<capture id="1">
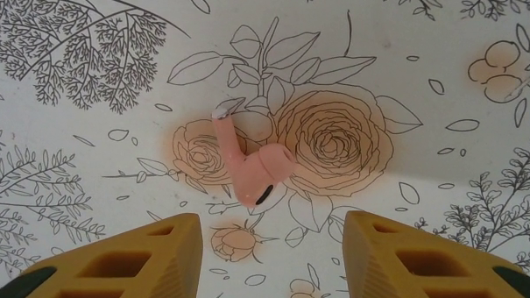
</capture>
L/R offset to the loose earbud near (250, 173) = 0.8 cm left
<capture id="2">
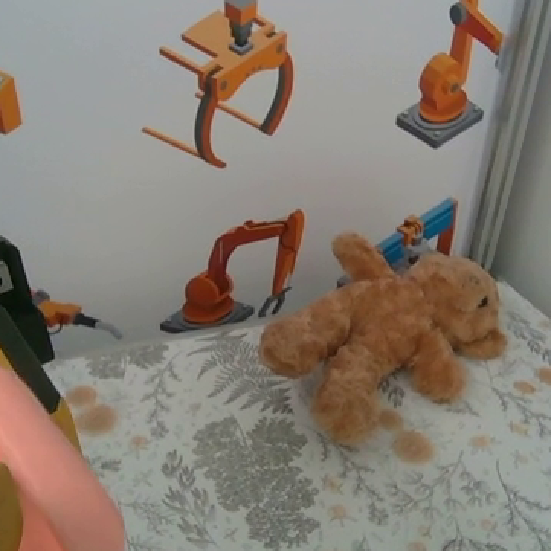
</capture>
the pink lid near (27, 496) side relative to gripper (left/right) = left
